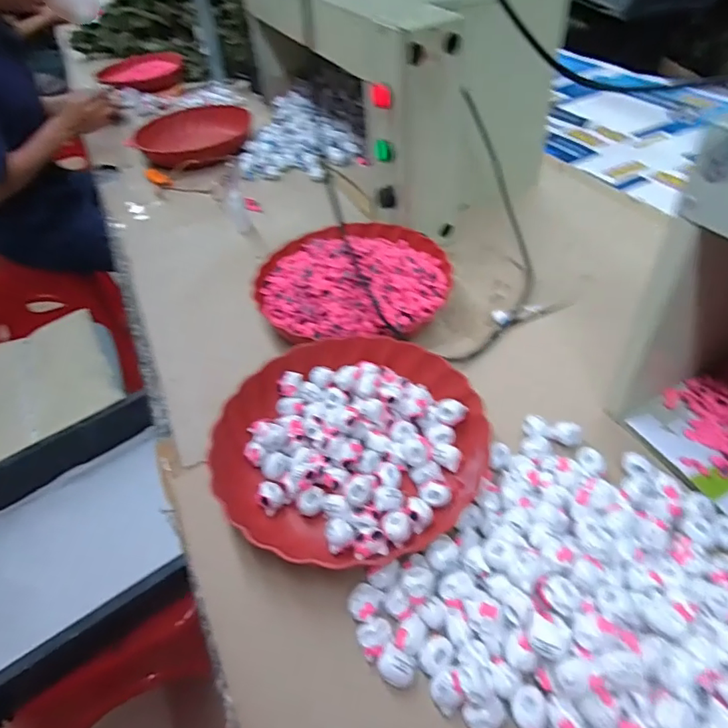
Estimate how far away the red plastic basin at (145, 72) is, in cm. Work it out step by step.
Endpoints: (96, 77), (184, 68)
True size ≈ 25.1 cm
Size in pixels = √((184 − 96)² + (77 − 68)²) = 88 px
Focal length ≈ 510 px
Distance = focal length × true size ÷ size in pixels = 510 × 25.1 ÷ 88 = 145.5 cm
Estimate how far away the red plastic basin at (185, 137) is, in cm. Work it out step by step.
Endpoints: (134, 146), (251, 124)
True size ≈ 25.0 cm
Size in pixels = √((251 − 134)² + (146 − 124)²) = 119 px
Distance = focal length × true size ÷ size in pixels = 510 × 25.0 ÷ 119 = 107.1 cm
